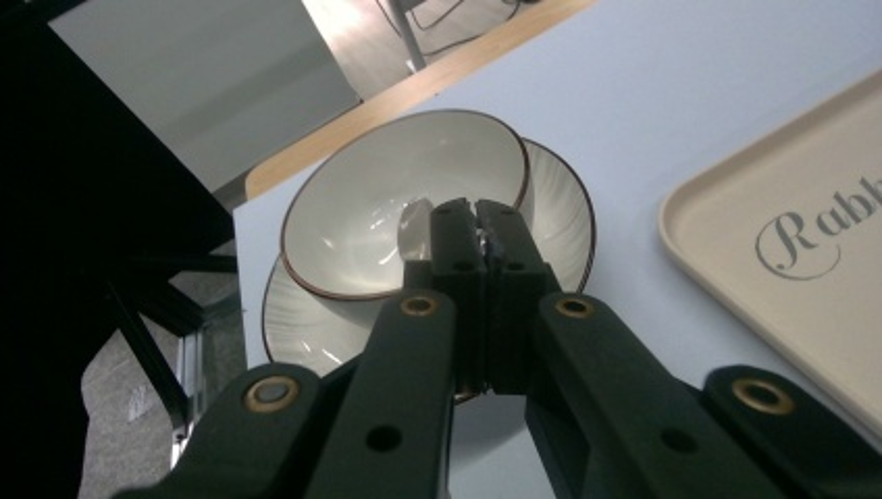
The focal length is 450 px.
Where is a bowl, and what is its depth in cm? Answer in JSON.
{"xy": [446, 154], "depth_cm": 22.7}
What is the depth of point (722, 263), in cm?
19.8
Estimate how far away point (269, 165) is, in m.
0.452
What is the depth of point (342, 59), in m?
2.166
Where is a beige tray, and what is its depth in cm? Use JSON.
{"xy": [770, 223], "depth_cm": 20.2}
